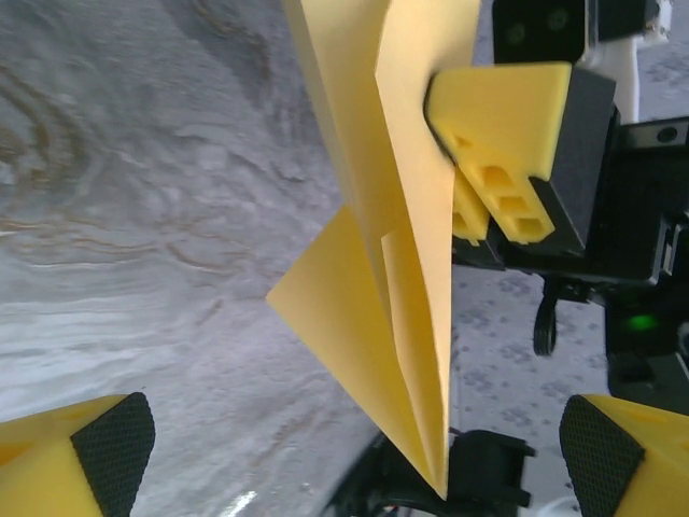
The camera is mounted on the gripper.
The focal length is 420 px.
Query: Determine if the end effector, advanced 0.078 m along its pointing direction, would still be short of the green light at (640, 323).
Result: Yes.
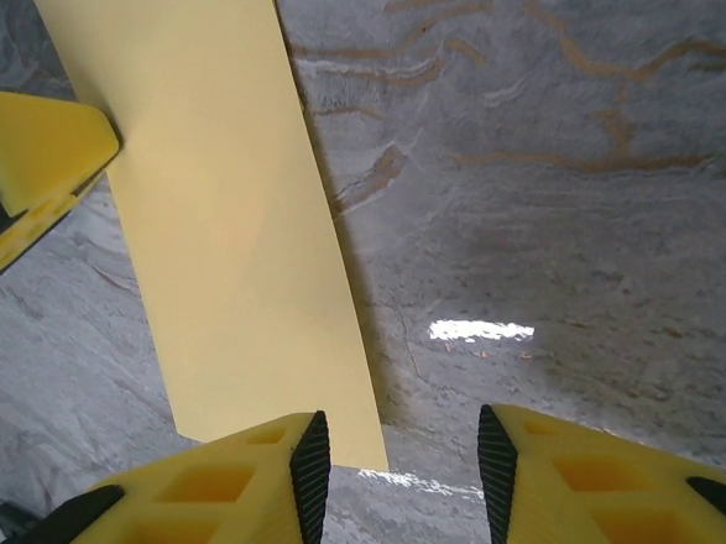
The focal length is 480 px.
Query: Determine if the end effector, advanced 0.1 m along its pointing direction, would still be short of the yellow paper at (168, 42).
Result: No.
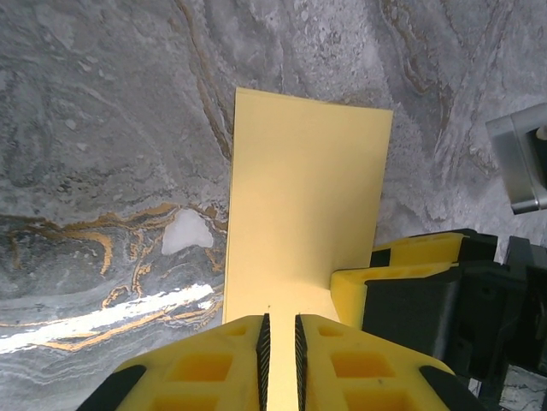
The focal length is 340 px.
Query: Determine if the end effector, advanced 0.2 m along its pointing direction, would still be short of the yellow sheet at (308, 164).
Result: No.
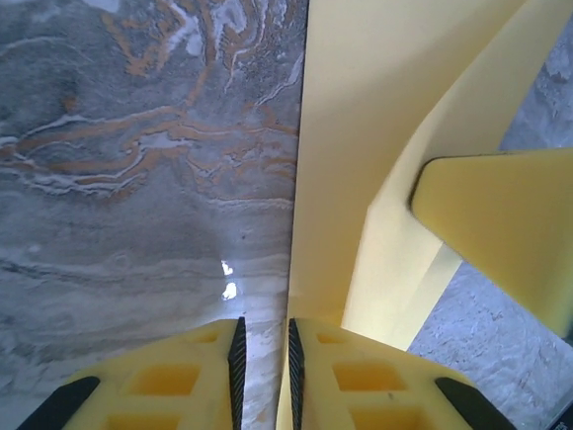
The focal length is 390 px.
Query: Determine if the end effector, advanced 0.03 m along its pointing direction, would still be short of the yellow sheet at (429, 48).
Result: Yes.
